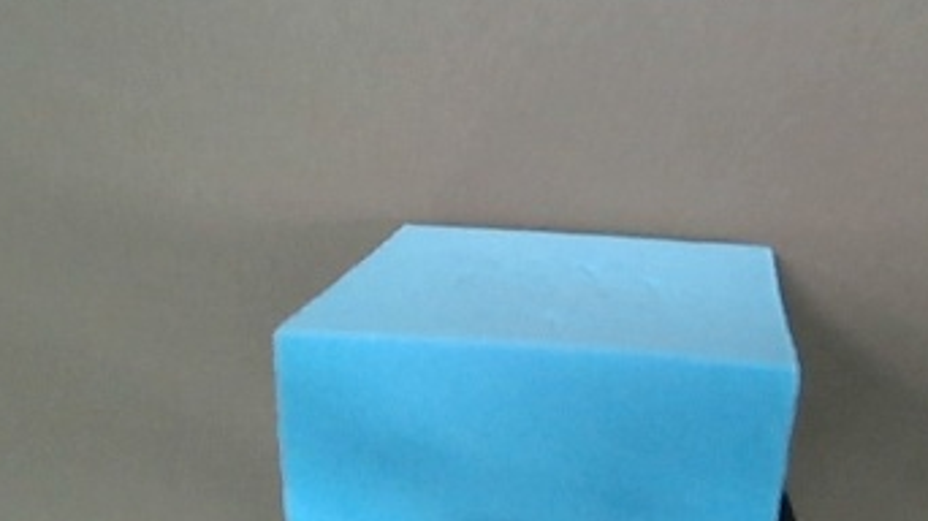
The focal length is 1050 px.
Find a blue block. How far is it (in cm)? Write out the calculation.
Location: (538, 424)
Edges: (286, 516), (774, 516)
Apparent span = 774 − 286 = 488 px
True span ≈ 5.8 cm
Distance from the camera = focal length × true span / apparent span = 1050 × 5.8 / 488 = 12.5 cm
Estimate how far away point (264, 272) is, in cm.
17.7
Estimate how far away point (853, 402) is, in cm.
17.2
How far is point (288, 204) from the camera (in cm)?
17.5
